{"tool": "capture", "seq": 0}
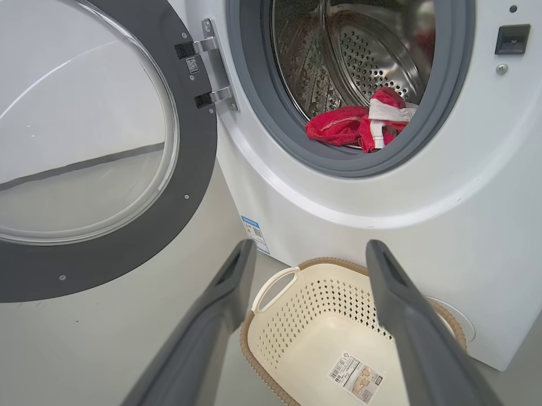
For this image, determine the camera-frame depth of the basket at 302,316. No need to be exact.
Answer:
Approx. 520 millimeters
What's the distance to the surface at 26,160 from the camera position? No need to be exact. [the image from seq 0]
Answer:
Approx. 378 millimeters
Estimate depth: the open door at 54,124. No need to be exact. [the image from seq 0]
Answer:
Approx. 385 millimeters
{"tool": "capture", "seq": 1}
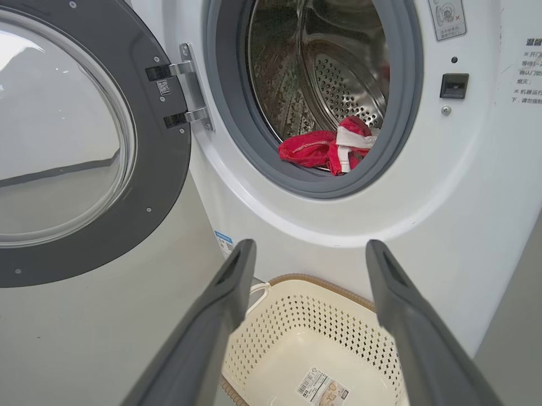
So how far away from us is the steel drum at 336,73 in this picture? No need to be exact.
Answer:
Approx. 655 millimeters
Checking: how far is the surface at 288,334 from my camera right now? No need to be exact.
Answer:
Approx. 552 millimeters
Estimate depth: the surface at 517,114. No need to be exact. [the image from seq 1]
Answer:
Approx. 202 millimeters
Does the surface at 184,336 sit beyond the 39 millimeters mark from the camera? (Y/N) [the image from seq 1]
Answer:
Y
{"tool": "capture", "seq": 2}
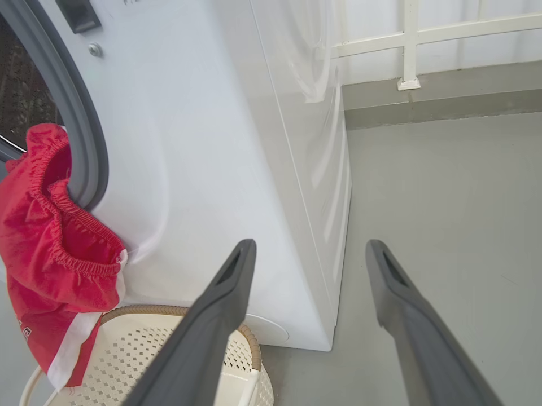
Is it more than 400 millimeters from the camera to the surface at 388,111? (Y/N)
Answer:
Y
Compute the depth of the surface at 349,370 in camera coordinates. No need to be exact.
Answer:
Approx. 388 millimeters
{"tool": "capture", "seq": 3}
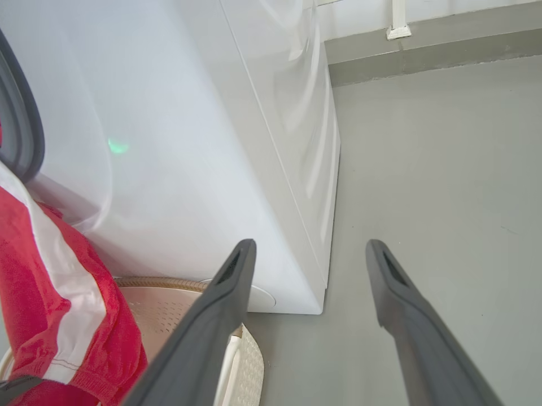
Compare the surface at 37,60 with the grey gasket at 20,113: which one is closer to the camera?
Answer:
The surface at 37,60
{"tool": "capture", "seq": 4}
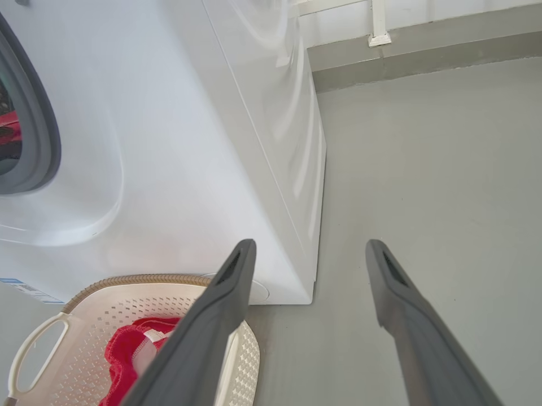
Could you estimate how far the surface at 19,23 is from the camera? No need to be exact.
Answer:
Approx. 193 millimeters
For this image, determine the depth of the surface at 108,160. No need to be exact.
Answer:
Approx. 273 millimeters
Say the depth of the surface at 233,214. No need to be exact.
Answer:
Approx. 280 millimeters
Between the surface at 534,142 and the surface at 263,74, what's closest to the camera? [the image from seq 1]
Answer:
The surface at 534,142
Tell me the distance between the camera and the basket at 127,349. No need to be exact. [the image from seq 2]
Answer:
Approx. 451 millimeters
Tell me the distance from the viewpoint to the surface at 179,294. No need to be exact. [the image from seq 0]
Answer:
Approx. 721 millimeters
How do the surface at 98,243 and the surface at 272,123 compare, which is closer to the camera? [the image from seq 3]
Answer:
The surface at 272,123
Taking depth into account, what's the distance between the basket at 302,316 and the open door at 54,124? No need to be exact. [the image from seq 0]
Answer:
Approx. 485 millimeters
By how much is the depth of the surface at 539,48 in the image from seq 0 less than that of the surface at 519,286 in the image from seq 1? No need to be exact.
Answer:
350 millimeters
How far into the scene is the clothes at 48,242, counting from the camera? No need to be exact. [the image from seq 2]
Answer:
Approx. 321 millimeters
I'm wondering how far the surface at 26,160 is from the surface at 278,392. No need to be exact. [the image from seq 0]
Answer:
Approx. 435 millimeters
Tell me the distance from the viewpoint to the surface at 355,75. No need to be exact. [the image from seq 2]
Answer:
Approx. 981 millimeters
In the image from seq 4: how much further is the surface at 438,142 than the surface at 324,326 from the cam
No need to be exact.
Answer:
Approx. 179 millimeters
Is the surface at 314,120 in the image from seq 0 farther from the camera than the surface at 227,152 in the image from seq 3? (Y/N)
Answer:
Y
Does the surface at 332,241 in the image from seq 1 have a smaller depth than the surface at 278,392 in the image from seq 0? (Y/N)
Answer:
N
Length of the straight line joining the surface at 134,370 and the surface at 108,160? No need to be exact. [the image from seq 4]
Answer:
Approx. 292 millimeters
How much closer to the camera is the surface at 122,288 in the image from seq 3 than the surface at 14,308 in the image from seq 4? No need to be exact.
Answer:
294 millimeters
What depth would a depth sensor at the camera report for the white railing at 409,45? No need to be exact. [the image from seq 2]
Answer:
Approx. 840 millimeters
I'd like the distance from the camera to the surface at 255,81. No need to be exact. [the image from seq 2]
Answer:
Approx. 182 millimeters
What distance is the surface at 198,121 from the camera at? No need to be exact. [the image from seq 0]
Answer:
Approx. 478 millimeters
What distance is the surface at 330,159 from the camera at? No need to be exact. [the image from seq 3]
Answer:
Approx. 504 millimeters
